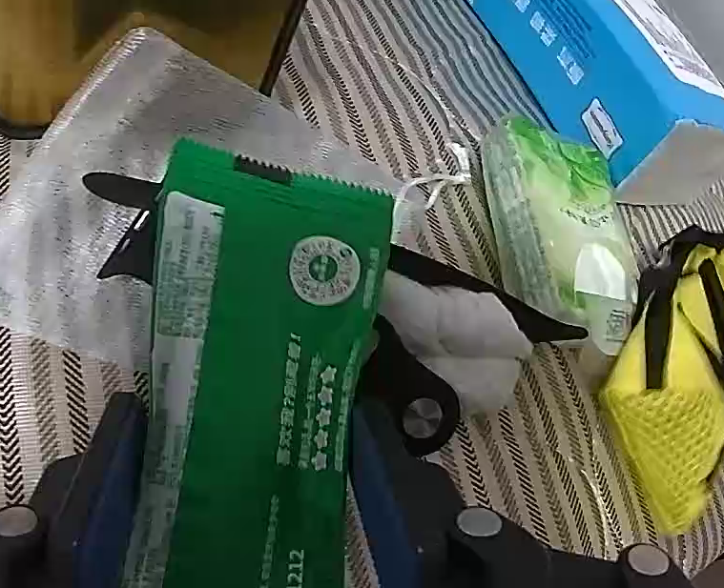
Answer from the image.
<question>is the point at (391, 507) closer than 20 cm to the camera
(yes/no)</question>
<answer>Yes</answer>
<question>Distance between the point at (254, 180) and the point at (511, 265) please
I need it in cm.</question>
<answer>~8.4 cm</answer>
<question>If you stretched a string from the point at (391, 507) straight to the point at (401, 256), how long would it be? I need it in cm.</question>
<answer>~7.3 cm</answer>
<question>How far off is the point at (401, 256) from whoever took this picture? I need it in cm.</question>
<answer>~14.8 cm</answer>
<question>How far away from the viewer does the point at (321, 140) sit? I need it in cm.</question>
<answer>~16.7 cm</answer>
